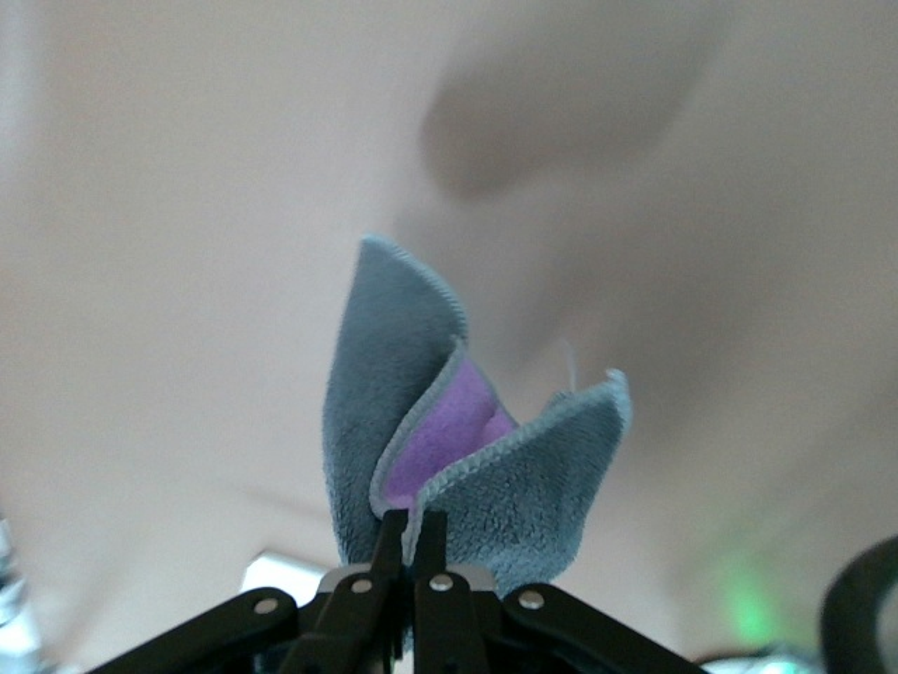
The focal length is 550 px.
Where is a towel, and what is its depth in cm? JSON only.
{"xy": [423, 435], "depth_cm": 18.3}
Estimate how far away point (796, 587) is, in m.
0.596
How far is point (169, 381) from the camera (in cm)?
51.7
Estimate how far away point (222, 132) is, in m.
0.369
